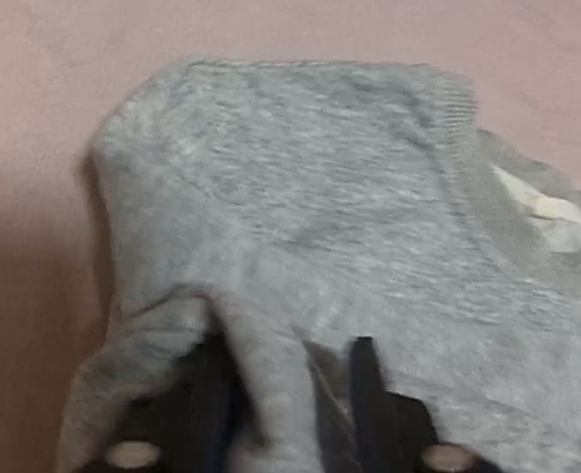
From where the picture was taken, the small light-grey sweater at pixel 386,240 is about 18.3 cm away.
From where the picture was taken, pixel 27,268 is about 13.4 cm away.
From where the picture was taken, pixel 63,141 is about 14.8 cm away.
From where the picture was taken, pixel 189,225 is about 13.7 cm away.
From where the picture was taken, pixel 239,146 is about 16.8 cm away.
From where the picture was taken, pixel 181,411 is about 8.9 cm away.
